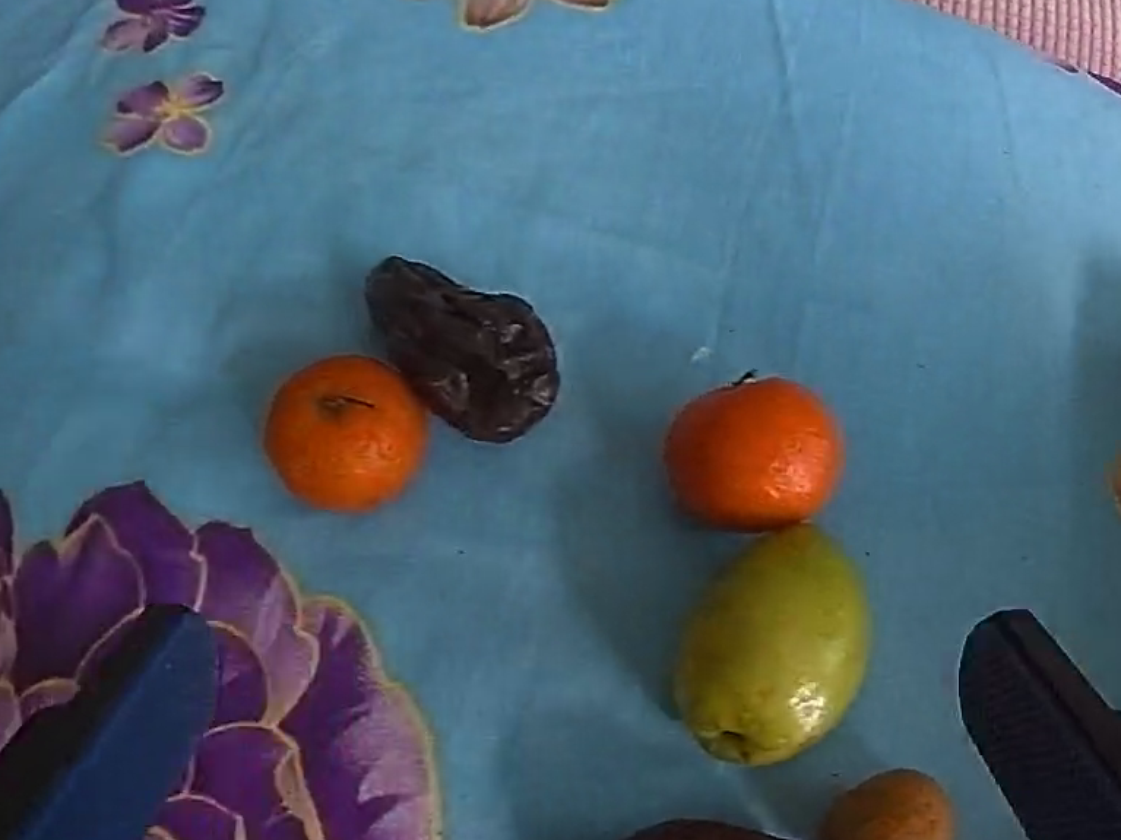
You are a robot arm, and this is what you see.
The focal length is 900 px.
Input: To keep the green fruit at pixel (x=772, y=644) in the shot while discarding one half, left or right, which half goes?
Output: left
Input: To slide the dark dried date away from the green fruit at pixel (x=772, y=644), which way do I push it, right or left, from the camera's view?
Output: left
